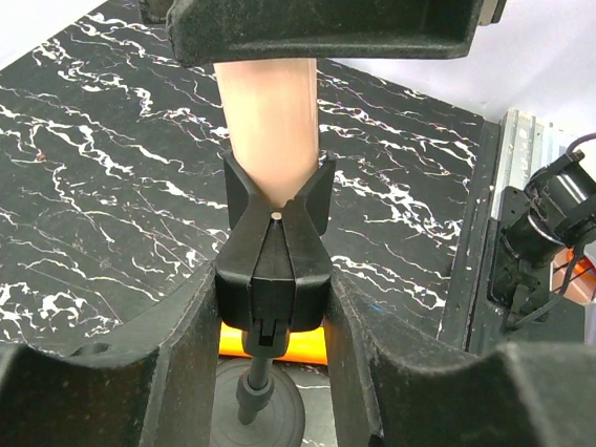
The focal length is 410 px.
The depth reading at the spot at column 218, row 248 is forty-eight centimetres.
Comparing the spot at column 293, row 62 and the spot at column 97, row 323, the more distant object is the spot at column 97, row 323.
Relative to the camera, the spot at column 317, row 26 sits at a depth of eleven centimetres.
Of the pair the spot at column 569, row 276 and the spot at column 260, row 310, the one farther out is the spot at column 569, row 276.
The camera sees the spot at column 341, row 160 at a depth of fifty-nine centimetres.
